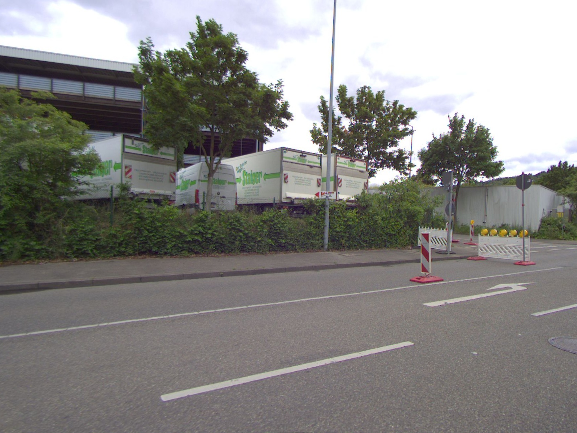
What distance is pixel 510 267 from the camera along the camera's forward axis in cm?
1118

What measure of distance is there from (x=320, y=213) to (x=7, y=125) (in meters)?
10.7

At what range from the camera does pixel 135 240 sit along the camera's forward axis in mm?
11526

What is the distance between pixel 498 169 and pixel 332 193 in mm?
25359

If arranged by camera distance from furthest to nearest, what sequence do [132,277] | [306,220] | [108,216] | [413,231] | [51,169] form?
[413,231] → [306,220] → [108,216] → [51,169] → [132,277]

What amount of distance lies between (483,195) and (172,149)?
31392 mm

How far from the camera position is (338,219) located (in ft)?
51.3

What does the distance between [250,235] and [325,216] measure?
11.5ft

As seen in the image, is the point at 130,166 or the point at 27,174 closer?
the point at 27,174

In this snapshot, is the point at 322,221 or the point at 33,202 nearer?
the point at 33,202

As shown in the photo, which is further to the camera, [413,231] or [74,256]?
[413,231]

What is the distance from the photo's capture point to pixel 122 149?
1356cm

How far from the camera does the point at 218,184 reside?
632 inches

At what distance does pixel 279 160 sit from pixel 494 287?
10.8 metres

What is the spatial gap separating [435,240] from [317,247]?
6.30 metres

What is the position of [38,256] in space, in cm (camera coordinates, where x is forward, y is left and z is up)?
(1011, 688, -105)

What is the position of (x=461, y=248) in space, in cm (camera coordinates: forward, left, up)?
(1704, -848, -149)

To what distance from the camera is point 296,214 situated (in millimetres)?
16832

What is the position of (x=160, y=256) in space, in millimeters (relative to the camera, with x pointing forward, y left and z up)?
(10851, 3834, -1168)

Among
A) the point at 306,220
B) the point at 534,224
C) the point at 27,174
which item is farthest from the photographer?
the point at 534,224

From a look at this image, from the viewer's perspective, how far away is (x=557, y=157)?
5857 centimetres

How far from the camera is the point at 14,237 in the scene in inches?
392

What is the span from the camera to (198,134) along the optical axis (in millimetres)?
13804
